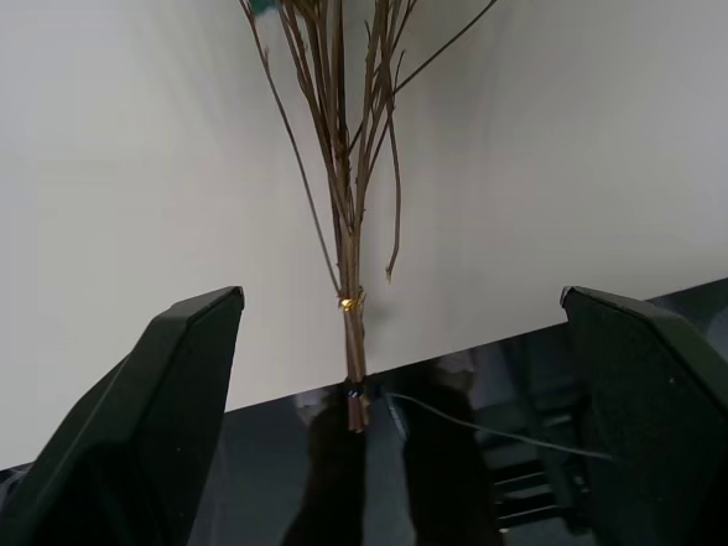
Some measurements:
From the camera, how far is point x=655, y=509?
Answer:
0.073 metres
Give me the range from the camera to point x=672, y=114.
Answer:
0.176 metres
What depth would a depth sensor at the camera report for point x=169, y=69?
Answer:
0.179 metres
